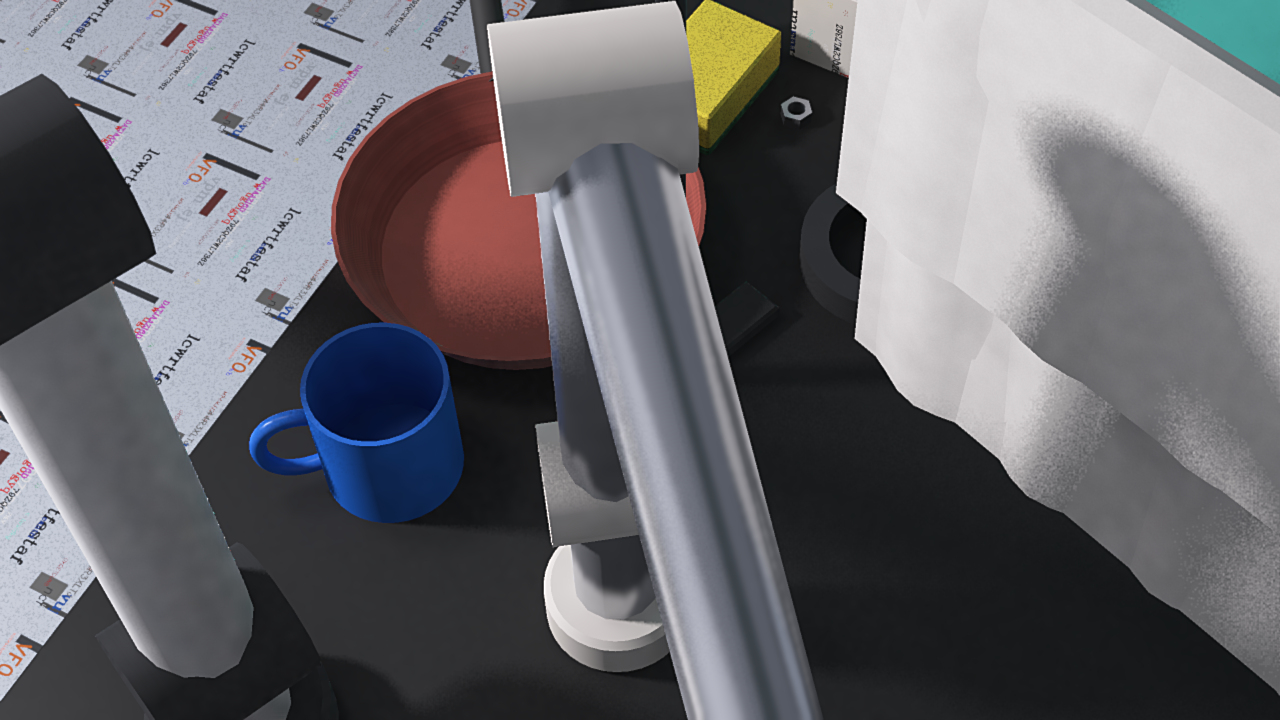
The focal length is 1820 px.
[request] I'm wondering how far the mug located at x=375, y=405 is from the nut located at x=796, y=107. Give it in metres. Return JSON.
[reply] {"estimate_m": 0.37}
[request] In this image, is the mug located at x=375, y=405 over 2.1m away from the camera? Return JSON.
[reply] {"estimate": false}
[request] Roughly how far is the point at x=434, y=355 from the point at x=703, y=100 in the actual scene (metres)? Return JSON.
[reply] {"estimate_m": 0.29}
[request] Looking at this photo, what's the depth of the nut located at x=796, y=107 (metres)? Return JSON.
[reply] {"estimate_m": 1.26}
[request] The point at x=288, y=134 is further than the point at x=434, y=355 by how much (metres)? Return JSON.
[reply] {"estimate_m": 1.06}
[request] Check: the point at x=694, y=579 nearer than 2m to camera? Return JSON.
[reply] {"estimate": true}
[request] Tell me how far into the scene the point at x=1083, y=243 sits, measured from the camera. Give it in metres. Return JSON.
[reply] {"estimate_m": 0.72}
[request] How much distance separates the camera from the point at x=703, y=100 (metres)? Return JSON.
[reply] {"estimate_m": 1.22}
